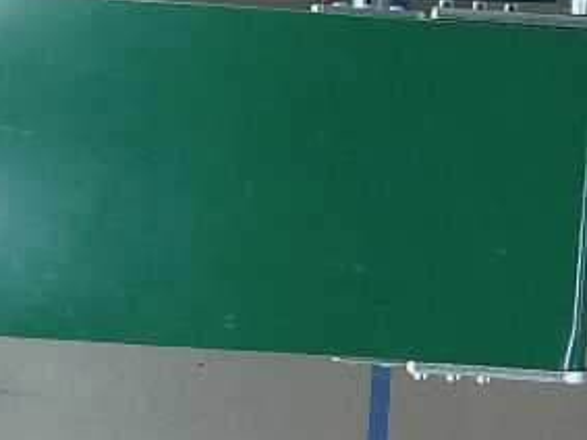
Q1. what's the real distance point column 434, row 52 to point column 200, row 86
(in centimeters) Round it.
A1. About 10 cm

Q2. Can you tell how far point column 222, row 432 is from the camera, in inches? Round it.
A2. About 20 in

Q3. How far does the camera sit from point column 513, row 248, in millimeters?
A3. About 410 mm

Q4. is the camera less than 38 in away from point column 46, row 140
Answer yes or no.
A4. Yes

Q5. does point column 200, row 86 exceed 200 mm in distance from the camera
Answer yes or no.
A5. Yes

